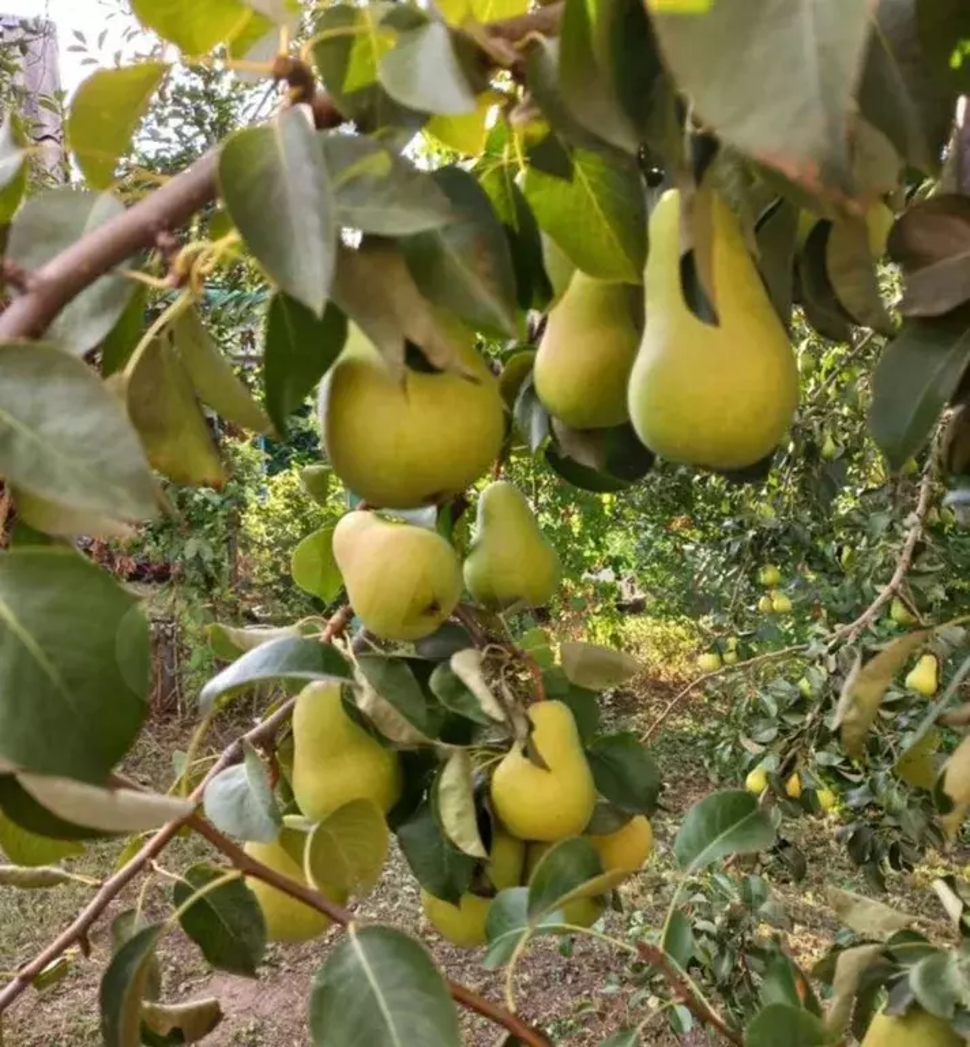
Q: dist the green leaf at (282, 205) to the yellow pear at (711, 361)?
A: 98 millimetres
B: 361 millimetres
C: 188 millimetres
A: C
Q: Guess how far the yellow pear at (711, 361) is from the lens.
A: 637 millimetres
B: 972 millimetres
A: A
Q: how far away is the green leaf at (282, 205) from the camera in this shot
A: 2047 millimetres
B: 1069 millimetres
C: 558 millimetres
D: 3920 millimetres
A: C
